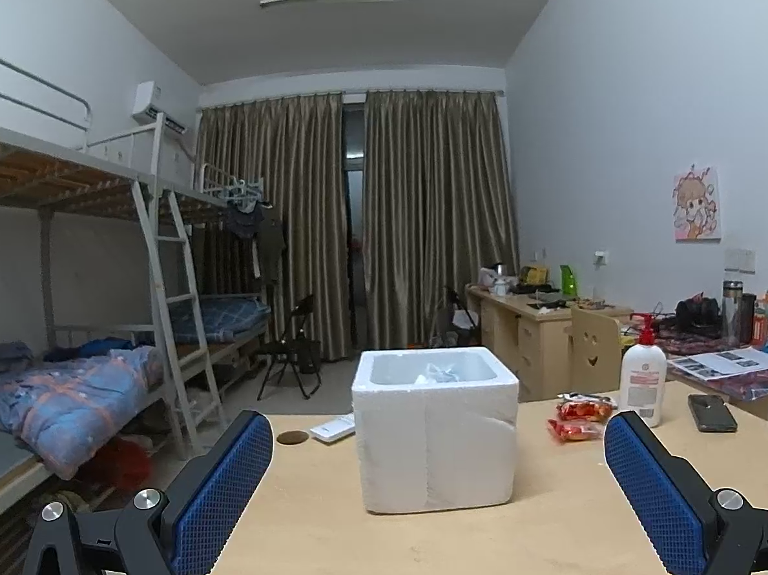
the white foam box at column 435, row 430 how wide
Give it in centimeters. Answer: 17.4 cm
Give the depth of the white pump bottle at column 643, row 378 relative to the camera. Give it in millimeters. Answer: 585 mm
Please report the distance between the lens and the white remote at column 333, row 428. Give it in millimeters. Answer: 624 mm
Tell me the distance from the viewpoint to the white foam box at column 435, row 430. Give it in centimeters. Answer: 40.5 cm
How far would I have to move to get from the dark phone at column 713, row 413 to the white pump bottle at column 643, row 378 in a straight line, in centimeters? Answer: 17.6 cm
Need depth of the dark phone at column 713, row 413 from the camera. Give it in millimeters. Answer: 569 mm
